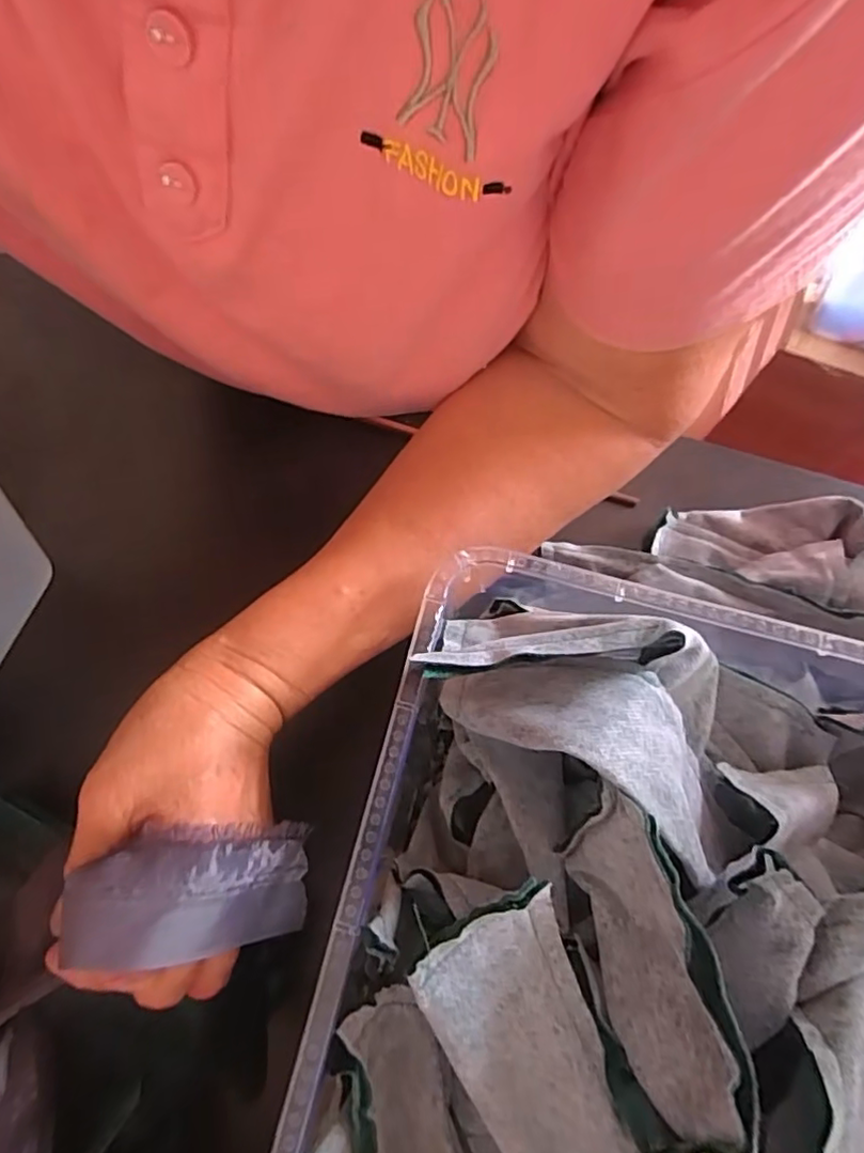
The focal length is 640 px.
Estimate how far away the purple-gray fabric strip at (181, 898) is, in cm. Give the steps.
Opposite edges: (57, 911), (306, 892)
Actual size ≈ 8.8 cm
Apparent size = √((306 - 57)² + (911 - 892)²) = 250 px
Distance = focal length × actual size / apparent size = 640 × 8.8 / 250 = 22.5 cm
